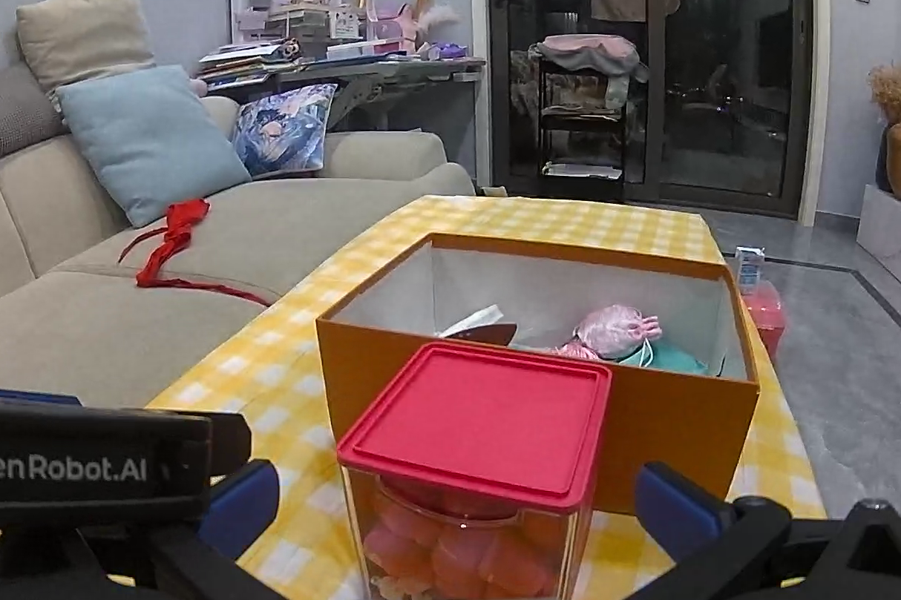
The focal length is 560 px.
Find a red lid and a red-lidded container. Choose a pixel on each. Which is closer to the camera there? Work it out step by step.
Red lid: at (506, 423), depth ~ 27.5 cm
Red-lidded container: at (469, 463), depth ~ 24.8 cm
Comparison: 24.8 < 27.5
Closer: red-lidded container
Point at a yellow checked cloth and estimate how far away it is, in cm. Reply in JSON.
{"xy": [263, 373], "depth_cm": 54.3}
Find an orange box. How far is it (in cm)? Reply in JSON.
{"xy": [683, 420], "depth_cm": 31.3}
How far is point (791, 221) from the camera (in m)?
2.506
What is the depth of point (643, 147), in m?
2.646
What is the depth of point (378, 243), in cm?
89.3
